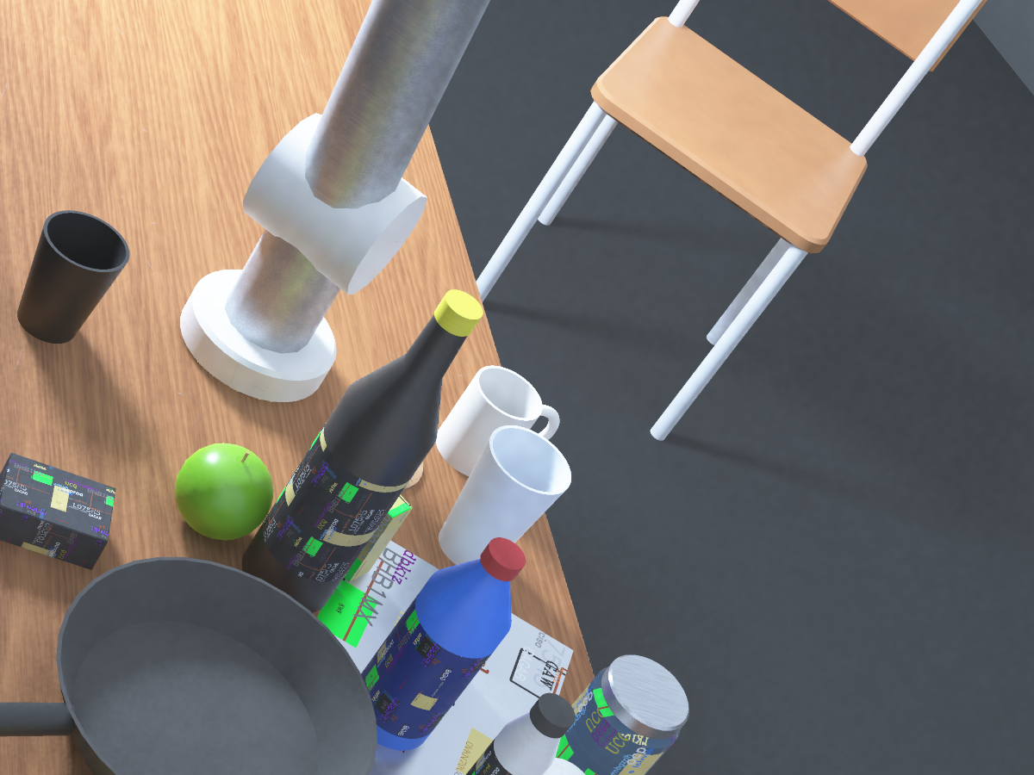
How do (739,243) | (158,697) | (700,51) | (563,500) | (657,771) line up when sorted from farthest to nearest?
1. (739,243)
2. (700,51)
3. (563,500)
4. (657,771)
5. (158,697)

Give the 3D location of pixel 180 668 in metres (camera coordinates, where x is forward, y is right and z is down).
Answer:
(1.435, -0.243, 0.203)

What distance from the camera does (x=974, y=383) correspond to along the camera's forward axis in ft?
13.270

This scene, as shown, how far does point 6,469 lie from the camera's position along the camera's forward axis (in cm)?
145.5

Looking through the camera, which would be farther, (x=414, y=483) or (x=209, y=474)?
(x=414, y=483)

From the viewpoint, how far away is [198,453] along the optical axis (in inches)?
60.33

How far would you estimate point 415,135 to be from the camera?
155.7 cm

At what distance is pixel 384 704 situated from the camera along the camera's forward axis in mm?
1466

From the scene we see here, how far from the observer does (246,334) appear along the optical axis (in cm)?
169.6

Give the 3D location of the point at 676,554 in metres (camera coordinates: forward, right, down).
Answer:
(3.103, 0.249, 0.260)

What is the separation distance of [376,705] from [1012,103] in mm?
4273

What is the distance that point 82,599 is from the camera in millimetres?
1382

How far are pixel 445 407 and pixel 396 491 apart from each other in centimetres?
36.5

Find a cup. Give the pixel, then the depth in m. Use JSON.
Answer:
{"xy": [70, 274], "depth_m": 1.569}

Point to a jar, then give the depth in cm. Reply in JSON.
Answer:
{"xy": [625, 719], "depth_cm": 149.3}

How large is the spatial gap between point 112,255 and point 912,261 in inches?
116.26

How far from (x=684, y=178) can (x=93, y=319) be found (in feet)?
8.235

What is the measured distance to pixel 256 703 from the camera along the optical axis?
1.447 meters

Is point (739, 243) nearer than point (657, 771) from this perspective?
No
